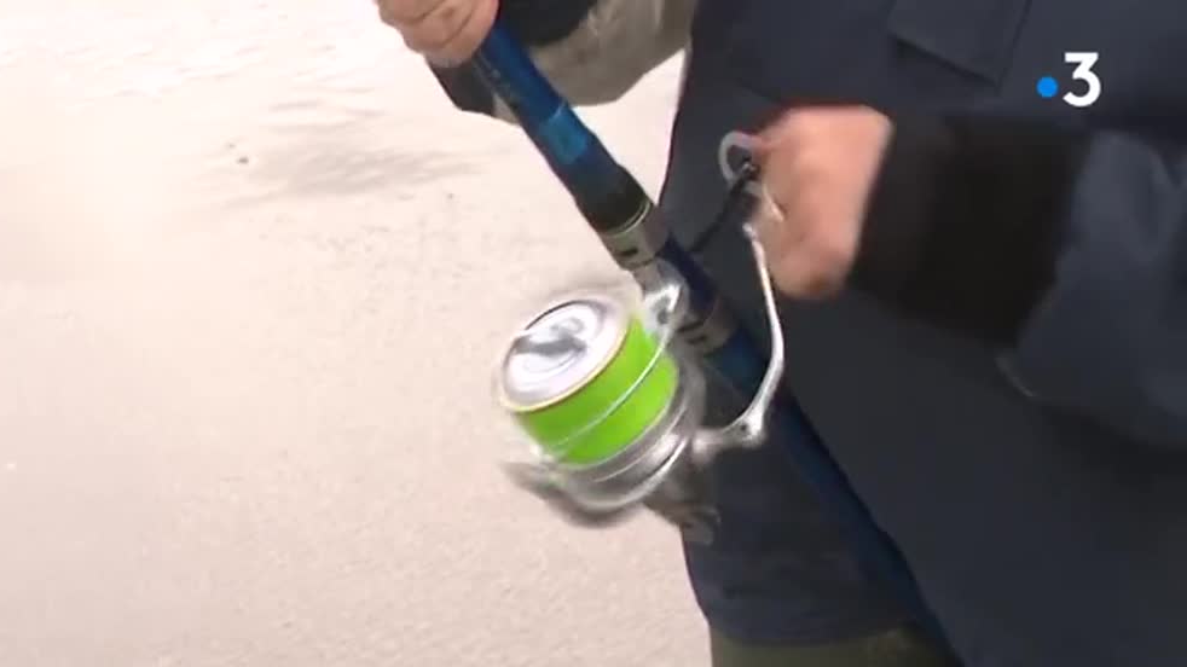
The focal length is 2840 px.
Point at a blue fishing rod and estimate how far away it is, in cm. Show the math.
Location: (679, 326)
Opposite edges: (470, 61), (945, 644)
Span in the image = sqrt((945 - 470)^2 + (644 - 61)^2) = 752 px
Physical span ≈ 33.9 cm
Distance = focal length * physical span / span in the image = 2840 * 33.9 / 752 = 128.0 cm
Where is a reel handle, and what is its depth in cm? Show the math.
Location: (773, 375)
Opposite edges: (746, 137), (746, 446)
Span in the image = 446 - 137 = 309 px
Physical span ≈ 13.5 cm
Distance = focal length * physical span / span in the image = 2840 * 13.5 / 309 = 124.1 cm
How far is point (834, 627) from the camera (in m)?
1.43
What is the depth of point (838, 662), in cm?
144.9
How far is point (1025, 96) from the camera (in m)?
1.17
